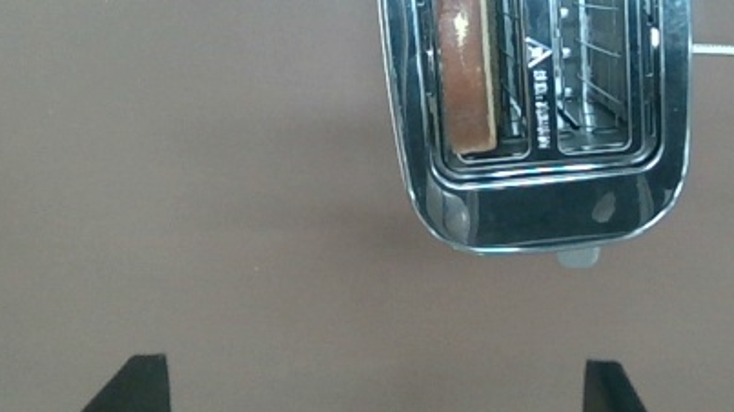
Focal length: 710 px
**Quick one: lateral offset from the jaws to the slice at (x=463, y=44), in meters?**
About 0.026 m to the right.

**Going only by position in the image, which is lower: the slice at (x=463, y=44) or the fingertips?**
In the image, the fingertips appear lower than the slice at (x=463, y=44).

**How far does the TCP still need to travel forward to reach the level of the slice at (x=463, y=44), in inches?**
5.8 in more.

